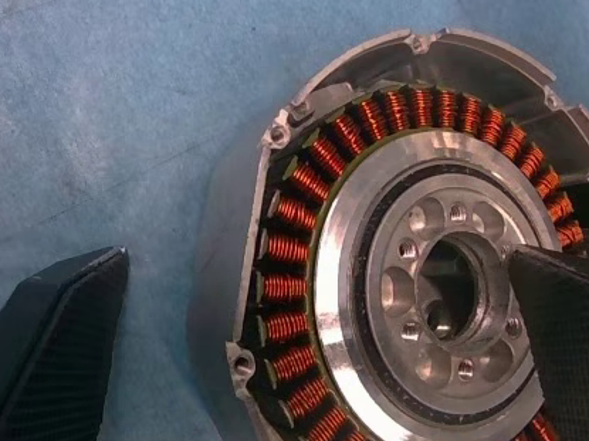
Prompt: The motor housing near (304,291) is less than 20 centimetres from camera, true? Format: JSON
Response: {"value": true}

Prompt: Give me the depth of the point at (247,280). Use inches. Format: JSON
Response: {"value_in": 3.5}

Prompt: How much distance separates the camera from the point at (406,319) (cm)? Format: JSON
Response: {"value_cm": 10.3}

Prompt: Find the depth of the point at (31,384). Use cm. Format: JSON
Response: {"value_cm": 6.2}

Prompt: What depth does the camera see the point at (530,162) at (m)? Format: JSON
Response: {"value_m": 0.114}

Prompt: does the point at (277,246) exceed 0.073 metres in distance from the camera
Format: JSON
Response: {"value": true}

